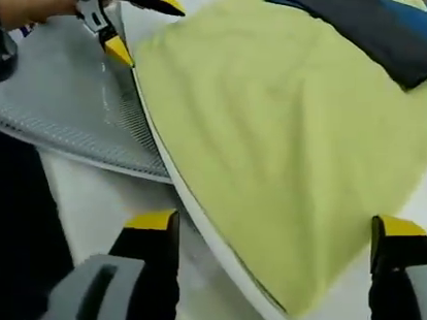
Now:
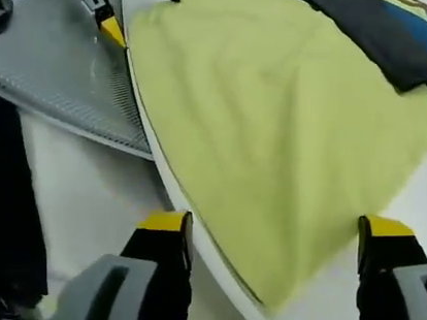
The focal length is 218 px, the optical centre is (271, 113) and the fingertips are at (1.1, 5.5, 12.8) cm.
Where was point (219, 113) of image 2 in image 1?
[229, 132]
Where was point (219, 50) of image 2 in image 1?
[224, 71]
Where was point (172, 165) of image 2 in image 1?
[190, 186]
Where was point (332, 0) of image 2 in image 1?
[329, 4]
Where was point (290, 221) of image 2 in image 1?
[306, 230]
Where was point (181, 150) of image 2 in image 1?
[196, 170]
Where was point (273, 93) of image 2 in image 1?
[281, 108]
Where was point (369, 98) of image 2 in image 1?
[375, 100]
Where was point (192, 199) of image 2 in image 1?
[211, 217]
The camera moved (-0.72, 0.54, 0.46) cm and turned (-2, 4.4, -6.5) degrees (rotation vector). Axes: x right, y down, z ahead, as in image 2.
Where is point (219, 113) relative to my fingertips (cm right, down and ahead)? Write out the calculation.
In image 1: (229, 132)
Lens distortion: small
Without the rotation = (229, 132) rotated by (2, -4.4, 6.5) degrees = (210, 119)
Disparity in x = 210 - 219 = -9 px, too small to triangulate
Estimated depth ~ 16.6 cm
Right of the camera = (x - centre x) * depth / focal length = (219 - 271) * 16.6 / 218 = -4.0 cm
Down from the camera = (y - centre y) * depth / focal length = (113 - 113) * 16.6 / 218 = 0.0 cm
From the fingertips = (right, down, depth) - fingertips = (-4.0, 0.0, 16.6) - (1.1, 5.5, 12.8) = (-5.1, -5.5, 3.8) cm
Would closing now pinch that exact spot? no
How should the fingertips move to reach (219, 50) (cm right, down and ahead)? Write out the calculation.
In image 1: (224, 71)
Lens distortion: small
Without the rotation = (224, 71) rotated by (2, -4.4, 6.5) degrees = (211, 56)
Disparity in x = 211 - 219 = -8 px, too small to triangulate
Estimated depth ~ 20.6 cm
Right of the camera ~ -5.2 cm
Down from the camera ~ -6.3 cm
From the fingertips = (right, down, depth) - fingertips = (-5.2, -6.3, 20.6) - (1.1, 5.5, 12.8) = (-6.3, -11.8, 7.8) cm
Would closing now pinch that exact spot? no
